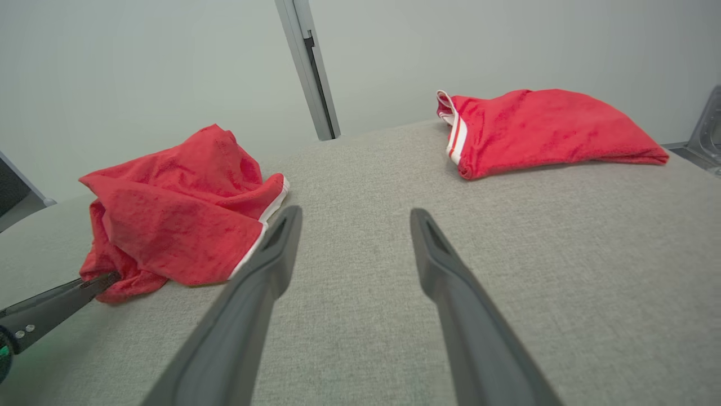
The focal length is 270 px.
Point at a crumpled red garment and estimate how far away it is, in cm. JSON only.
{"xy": [180, 225], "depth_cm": 21.8}
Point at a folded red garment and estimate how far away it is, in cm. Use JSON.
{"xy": [535, 129], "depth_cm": 30.0}
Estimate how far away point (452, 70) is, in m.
0.639
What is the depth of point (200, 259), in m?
0.225
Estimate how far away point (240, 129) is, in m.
0.727
